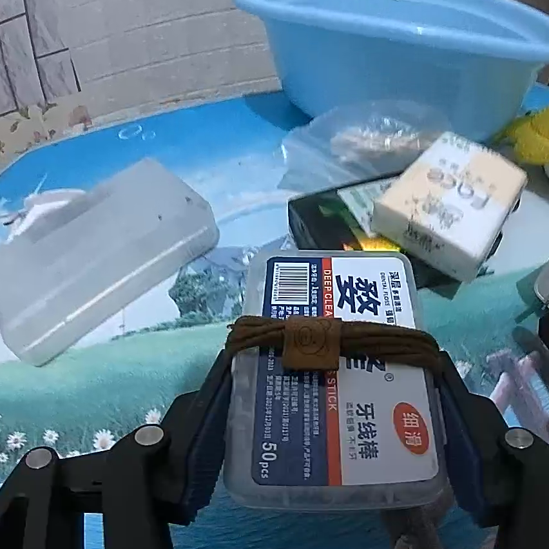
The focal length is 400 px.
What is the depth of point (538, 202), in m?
0.227
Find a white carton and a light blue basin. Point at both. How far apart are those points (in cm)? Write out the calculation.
White carton: pixel (444, 211), depth ≈ 14.9 cm
Light blue basin: pixel (348, 36), depth ≈ 17.9 cm
Offset in the image plane ≈ 10.1 cm
Depth offset = 17.9 − 14.9 = 3.0 cm
Total distance = √(offset in the image plane² + depth offset²) = √(10.1² + 3.0²) = 10.5 cm
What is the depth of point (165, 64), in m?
0.621
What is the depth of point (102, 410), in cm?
13.1
